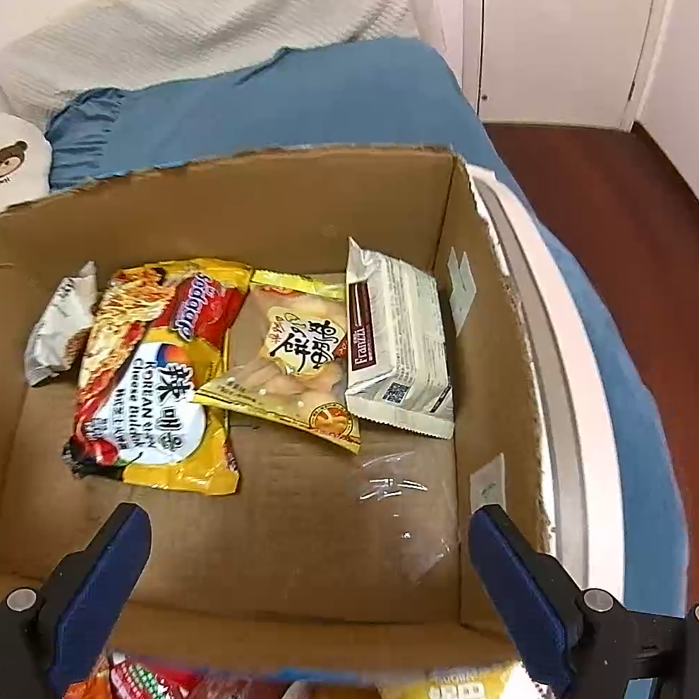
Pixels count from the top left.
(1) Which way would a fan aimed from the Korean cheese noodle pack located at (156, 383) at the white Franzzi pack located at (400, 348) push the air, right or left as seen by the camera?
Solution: right
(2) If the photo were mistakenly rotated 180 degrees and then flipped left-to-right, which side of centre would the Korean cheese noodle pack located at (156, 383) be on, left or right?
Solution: left
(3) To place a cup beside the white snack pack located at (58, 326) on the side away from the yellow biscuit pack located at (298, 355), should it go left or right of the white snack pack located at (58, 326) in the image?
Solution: left
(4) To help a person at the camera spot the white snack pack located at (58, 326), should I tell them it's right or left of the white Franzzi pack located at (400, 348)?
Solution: left
